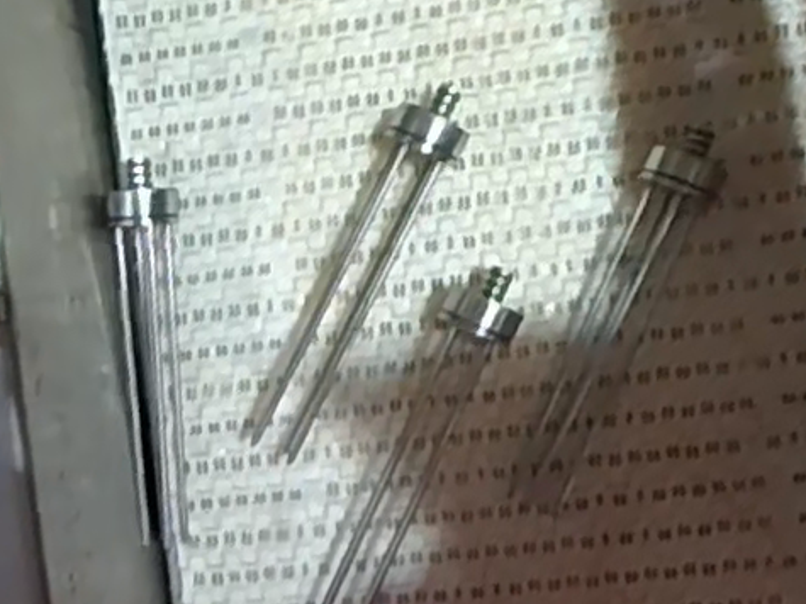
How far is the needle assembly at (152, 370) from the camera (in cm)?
59.1
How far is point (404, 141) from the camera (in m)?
0.557
